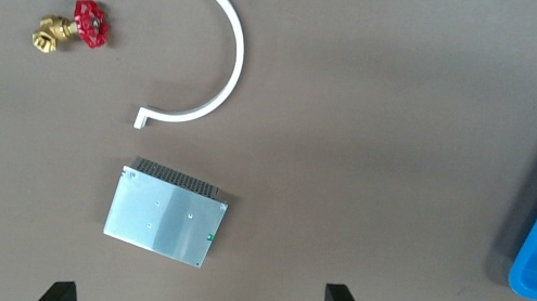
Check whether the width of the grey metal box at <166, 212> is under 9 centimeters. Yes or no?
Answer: No.
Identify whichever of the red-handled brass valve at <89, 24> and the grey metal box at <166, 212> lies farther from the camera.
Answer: That would be the grey metal box.
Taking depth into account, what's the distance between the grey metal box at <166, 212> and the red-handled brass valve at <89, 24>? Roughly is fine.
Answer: Roughly 23 centimeters.
